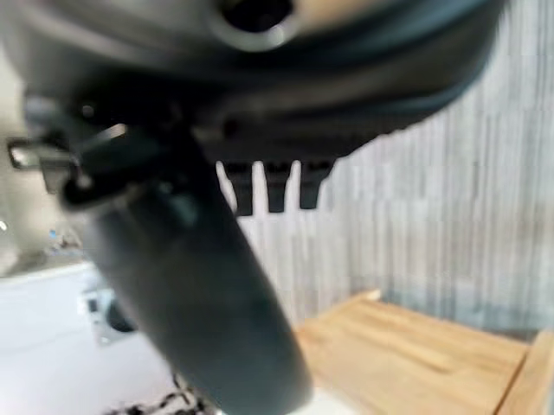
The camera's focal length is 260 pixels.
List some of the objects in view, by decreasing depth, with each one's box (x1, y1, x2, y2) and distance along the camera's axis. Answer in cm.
1. light wooden box: [297, 291, 554, 415]; 52.1 cm
2. grey metal device: [0, 0, 506, 415]; 5.0 cm

